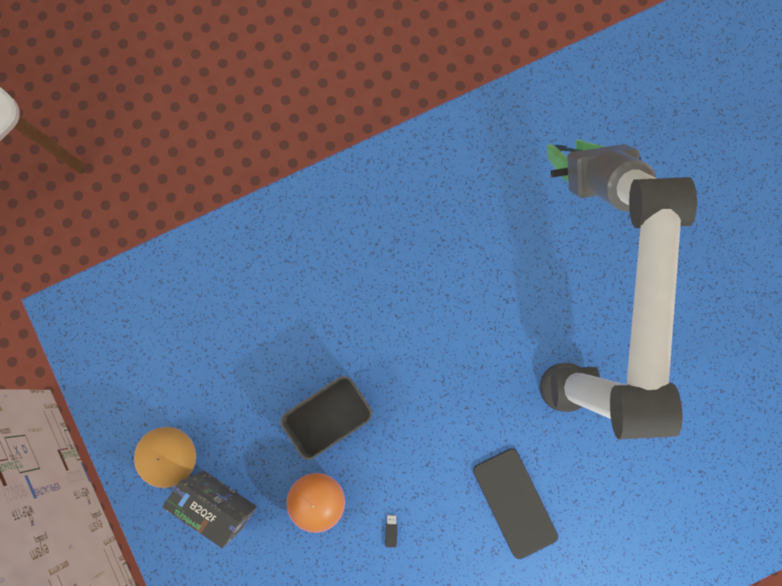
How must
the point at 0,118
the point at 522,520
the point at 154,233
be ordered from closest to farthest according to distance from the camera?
the point at 522,520, the point at 0,118, the point at 154,233

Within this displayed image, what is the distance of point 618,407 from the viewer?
0.896 m

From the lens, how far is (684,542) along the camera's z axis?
1304 millimetres

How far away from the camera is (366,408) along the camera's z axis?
4.328ft

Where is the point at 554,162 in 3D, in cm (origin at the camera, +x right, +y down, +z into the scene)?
(20.9, -16.6, 118.6)

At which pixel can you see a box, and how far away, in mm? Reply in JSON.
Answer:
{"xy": [209, 507], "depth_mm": 1155}

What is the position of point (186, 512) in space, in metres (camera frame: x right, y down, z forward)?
(-0.253, 0.272, 1.155)

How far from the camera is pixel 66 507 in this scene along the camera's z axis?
2018mm

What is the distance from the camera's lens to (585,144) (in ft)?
3.979

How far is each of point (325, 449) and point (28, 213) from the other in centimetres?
138.4

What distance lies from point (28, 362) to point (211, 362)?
1.128 metres

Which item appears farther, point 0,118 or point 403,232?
point 0,118

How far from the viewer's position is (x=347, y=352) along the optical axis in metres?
1.331

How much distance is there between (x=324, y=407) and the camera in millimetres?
1319

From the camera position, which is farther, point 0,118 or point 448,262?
point 0,118

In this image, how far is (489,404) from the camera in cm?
132.3

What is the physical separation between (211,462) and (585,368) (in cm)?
53.5

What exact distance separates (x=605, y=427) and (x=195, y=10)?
1.593m

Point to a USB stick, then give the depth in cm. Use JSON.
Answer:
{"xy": [391, 532], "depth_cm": 129.7}
